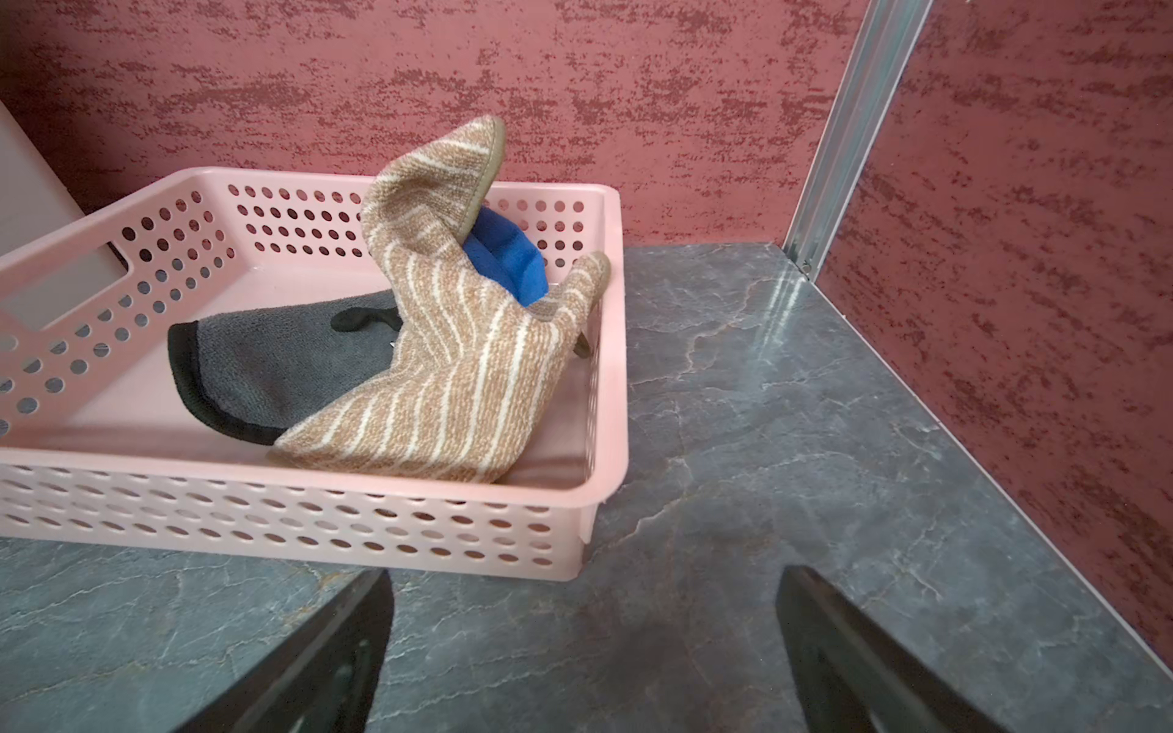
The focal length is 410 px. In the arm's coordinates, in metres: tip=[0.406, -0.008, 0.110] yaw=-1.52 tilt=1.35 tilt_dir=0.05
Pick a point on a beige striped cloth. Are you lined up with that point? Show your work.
Beige striped cloth: at (442, 418)
Spot straight below the gripper: (582, 716)
Error right in the image ≈ -0.062 m
Error up in the image ≈ 0.084 m
Image right, in the arm's axes = (cos(yaw), sin(yaw)) = (cos(-1.52), sin(-1.52)) = (0.051, -0.999)
Image up, in the arm's axes = (-sin(yaw), cos(yaw)) = (0.999, 0.051)
Move = error right × image right + error up × image up = -0.062 × (0.051, -0.999) + 0.084 × (0.999, 0.051) = (0.081, 0.066) m
New position = tip + move = (0.406, -0.008) + (0.081, 0.066) = (0.487, 0.058) m
Distance to move = √(0.081² + 0.066²) = 0.104 m
Lined up (within 0.02 m)? 0.104 ≥ 0.02, so no
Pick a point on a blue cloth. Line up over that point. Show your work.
Blue cloth: at (503, 253)
Spot straight below the gripper: (582, 716)
Error right in the image ≈ -0.061 m
Error up in the image ≈ 0.256 m
Image right, in the arm's axes = (cos(yaw), sin(yaw)) = (cos(-1.52), sin(-1.52)) = (0.051, -0.999)
Image up, in the arm's axes = (-sin(yaw), cos(yaw)) = (0.999, 0.051)
Move = error right × image right + error up × image up = -0.061 × (0.051, -0.999) + 0.256 × (0.999, 0.051) = (0.253, 0.074) m
New position = tip + move = (0.406, -0.008) + (0.253, 0.074) = (0.659, 0.066) m
Distance to move = √(0.253² + 0.074²) = 0.264 m
Lined up to begin with (within 0.02 m)? 0.264 ≥ 0.02, so no
